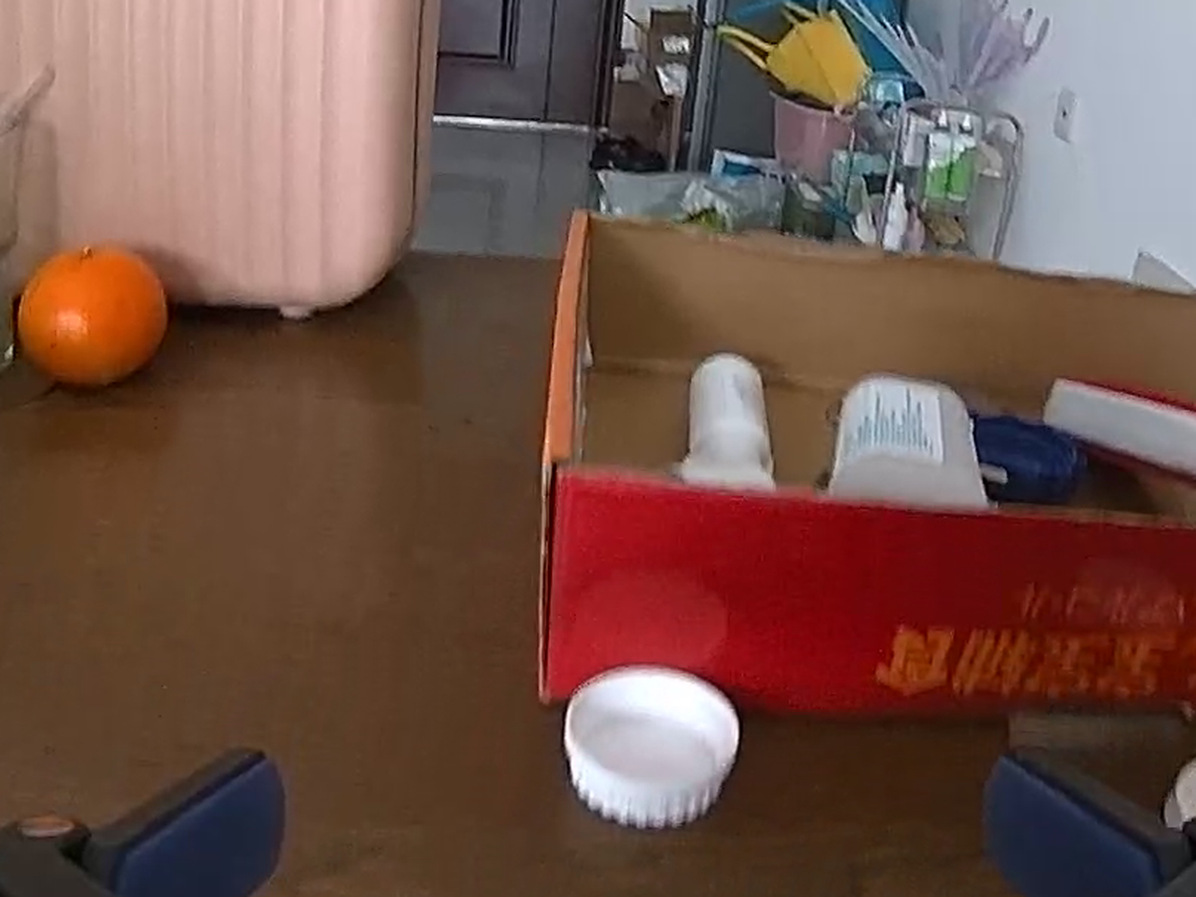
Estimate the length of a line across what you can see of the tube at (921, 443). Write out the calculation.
True size ≈ 3.9 cm
Edge pixels: (837, 434), (975, 449)
Size in pixels = √((975 − 837)² + (449 − 434)²) = 139 px
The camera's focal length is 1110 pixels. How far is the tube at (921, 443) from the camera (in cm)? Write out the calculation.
Distance = focal length × true size ÷ size in pixels = 1110 × 3.9 ÷ 139 = 31.1 cm
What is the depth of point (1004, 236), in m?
2.047
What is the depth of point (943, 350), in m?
0.478
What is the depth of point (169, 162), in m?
0.445
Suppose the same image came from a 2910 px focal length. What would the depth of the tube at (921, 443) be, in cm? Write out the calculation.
Distance = focal length × true size ÷ size in pixels = 2910 × 3.9 ÷ 139 = 81.6 cm
